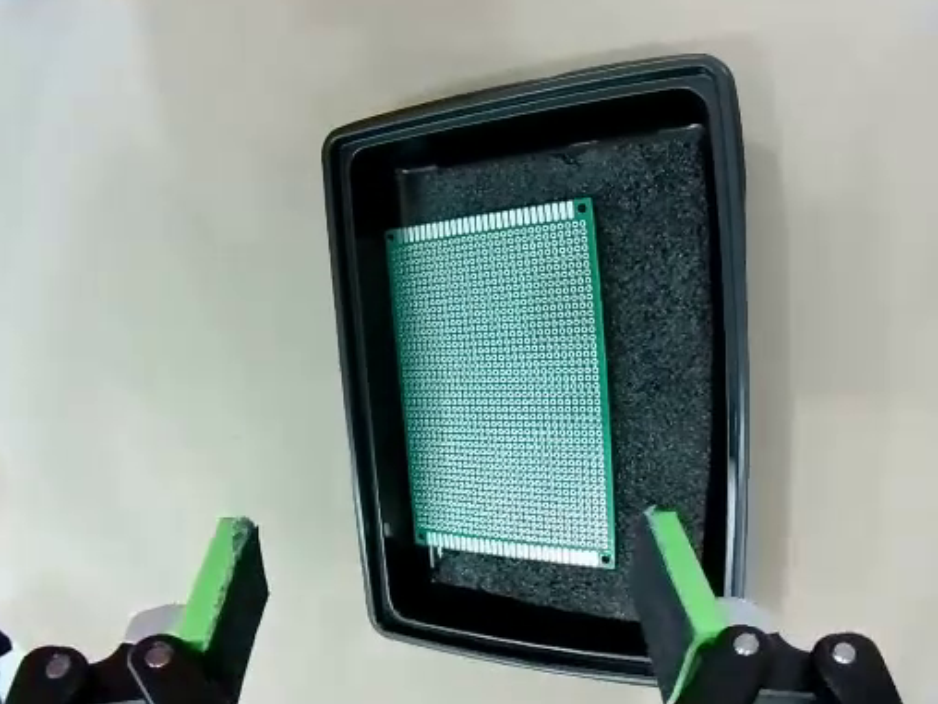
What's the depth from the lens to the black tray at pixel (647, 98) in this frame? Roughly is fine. It's about 179 mm away.
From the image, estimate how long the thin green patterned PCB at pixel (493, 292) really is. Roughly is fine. 120 mm.
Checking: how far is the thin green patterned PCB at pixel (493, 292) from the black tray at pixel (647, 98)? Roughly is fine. It comes to 82 mm.
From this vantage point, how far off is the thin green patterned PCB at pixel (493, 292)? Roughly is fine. The depth is 223 mm.
